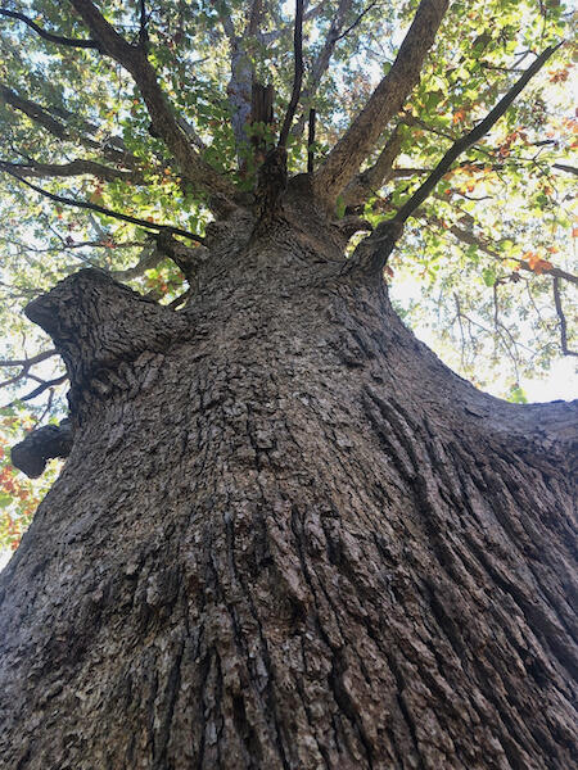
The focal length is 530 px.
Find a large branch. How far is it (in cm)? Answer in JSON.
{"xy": [393, 226], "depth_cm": 383.2}
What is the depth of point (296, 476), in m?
2.332
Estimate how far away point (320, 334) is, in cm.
328.2
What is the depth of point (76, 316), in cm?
370.1
